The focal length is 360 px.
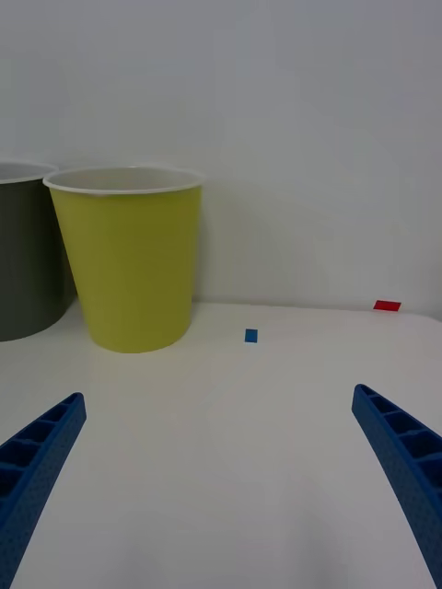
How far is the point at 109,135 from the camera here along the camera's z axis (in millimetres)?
544

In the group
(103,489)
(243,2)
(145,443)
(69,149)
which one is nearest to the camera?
(103,489)

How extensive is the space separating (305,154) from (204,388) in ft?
1.212

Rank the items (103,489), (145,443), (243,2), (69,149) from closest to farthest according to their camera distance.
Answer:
(103,489), (145,443), (243,2), (69,149)

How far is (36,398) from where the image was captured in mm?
419

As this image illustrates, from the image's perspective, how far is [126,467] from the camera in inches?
13.47

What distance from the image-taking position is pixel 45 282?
525 millimetres

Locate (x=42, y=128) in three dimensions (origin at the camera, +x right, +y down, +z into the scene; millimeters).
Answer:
(-266, -258, 546)

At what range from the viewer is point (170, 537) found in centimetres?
28.7

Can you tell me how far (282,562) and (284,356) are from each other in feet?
0.888

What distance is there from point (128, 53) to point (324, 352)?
1.647 feet

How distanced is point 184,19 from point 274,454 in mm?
546

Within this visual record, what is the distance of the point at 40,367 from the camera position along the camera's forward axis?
472 mm

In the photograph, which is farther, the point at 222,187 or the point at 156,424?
the point at 222,187

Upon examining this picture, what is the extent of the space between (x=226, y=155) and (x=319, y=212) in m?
0.171

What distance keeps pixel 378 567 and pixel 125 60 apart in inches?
24.89

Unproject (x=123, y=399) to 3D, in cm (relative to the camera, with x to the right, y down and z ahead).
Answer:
(-10.9, 12.1, 42.4)

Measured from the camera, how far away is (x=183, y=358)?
501mm

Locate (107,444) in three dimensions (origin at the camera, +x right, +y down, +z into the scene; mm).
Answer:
(-112, 149, 366)

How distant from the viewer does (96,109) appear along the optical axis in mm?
528

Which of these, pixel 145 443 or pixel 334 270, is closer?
pixel 145 443

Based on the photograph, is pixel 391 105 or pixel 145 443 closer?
pixel 145 443

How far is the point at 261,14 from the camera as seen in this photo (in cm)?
46.5
